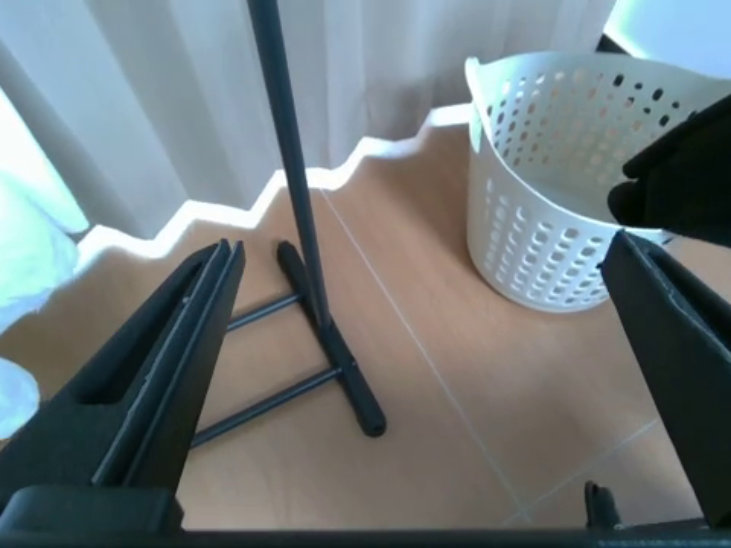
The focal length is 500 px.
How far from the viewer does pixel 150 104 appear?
0.85 m

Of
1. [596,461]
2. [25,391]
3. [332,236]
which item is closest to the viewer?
[25,391]

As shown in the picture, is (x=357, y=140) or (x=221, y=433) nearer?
(x=221, y=433)

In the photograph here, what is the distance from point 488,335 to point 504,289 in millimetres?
92

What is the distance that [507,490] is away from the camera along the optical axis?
0.78 metres

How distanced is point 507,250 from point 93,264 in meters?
0.81

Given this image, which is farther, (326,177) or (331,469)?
(326,177)

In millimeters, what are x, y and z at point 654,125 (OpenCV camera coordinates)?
(529, -273, 885)

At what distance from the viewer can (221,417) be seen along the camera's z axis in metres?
0.86

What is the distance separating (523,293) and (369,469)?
0.41 meters

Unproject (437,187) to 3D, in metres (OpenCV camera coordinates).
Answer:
(0.165, -0.197, 1.129)

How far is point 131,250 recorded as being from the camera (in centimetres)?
104.1

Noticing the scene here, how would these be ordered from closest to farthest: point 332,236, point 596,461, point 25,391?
point 25,391 → point 596,461 → point 332,236

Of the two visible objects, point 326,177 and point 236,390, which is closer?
point 236,390

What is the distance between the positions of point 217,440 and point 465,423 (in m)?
0.42

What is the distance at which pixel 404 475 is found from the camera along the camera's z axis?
80.0 centimetres

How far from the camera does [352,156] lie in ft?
3.83

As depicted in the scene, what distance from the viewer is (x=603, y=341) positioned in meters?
0.92

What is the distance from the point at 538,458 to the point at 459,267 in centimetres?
39.1

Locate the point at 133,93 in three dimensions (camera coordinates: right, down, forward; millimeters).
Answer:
(-377, -294, 821)

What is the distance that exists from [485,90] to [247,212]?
1.818ft

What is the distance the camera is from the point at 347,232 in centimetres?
106.6

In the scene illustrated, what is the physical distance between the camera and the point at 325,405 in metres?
0.86
